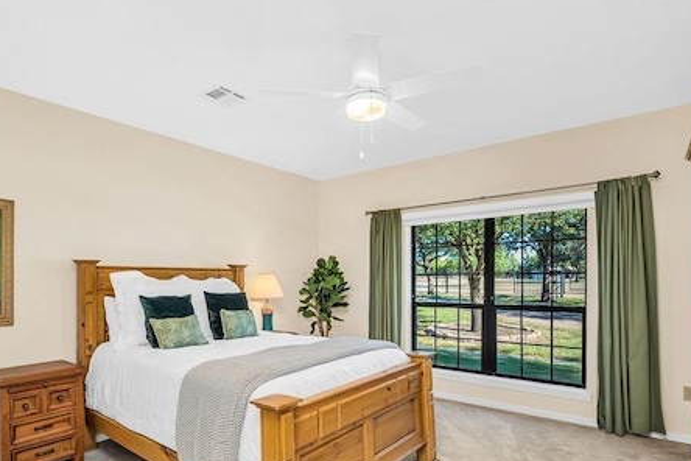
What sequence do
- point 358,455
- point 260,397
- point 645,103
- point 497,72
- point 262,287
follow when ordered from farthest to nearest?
point 262,287, point 645,103, point 497,72, point 358,455, point 260,397

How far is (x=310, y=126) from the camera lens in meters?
4.03

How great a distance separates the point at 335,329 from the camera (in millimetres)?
5670

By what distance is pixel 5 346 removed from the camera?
2.85 m

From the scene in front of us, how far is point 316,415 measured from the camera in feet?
6.92

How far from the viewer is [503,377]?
455 centimetres

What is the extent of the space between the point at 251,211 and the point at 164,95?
1.91 m

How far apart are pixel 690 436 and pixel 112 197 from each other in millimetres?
5108

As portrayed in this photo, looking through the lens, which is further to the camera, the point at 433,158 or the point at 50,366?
the point at 433,158

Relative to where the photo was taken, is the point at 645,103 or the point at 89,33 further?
the point at 645,103

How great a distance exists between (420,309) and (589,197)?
2.12 metres

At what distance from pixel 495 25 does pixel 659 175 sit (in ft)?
7.41

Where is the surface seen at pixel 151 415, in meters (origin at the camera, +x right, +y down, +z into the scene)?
(-1.19, 1.13, 2.48)

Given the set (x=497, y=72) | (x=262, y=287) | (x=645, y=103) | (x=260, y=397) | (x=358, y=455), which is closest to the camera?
(x=260, y=397)

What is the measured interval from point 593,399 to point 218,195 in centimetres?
410

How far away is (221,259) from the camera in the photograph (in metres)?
4.60

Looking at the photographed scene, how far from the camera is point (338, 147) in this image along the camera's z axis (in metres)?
4.65

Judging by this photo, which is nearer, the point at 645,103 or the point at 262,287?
the point at 645,103

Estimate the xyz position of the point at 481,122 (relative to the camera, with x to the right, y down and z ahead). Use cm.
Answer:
(117, -94, 403)

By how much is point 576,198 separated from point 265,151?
3077mm

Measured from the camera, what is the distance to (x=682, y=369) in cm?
366

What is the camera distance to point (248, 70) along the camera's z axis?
2.92 m

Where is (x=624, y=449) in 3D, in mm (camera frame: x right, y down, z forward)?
(2135, 1698, 3431)
